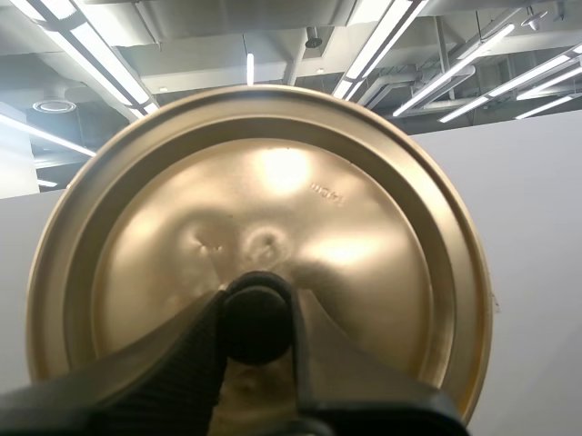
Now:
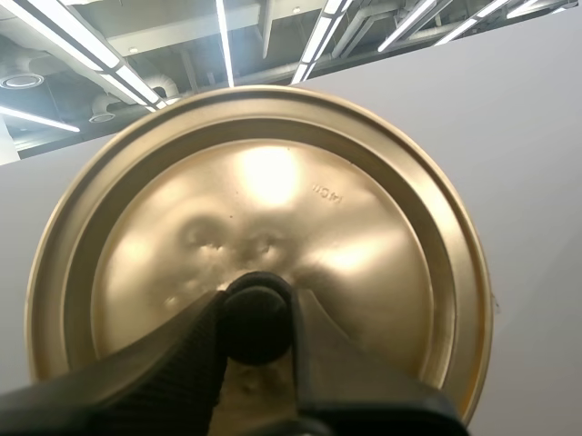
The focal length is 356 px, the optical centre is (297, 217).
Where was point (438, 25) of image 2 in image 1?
[452, 99]
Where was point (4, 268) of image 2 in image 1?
[11, 291]
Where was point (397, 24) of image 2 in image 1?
[413, 94]
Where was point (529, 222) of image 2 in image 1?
[534, 305]
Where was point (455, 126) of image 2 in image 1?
[465, 204]
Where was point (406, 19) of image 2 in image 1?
[422, 90]
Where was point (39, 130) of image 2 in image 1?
[60, 151]
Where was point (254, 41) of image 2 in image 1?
hidden
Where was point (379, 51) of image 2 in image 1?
[394, 115]
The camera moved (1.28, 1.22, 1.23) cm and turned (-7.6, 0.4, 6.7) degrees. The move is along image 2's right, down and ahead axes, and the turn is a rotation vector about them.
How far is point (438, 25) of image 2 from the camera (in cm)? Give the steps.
In image 1: (452, 99)
Lens distortion: small
Without the rotation = (452, 99) rotated by (7.6, -0.4, -6.7) degrees = (440, 26)
Shift in x = 440 - 438 = 2 px, too small to triangulate
Depth ≈ 424.5 cm
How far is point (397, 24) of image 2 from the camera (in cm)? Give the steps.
In image 1: (413, 94)
Lens distortion: small
Without the rotation = (413, 94) rotated by (7.6, -0.4, -6.7) degrees = (398, 25)
Shift in x = 398 - 397 = 1 px, too small to triangulate
Depth ≈ 372.2 cm
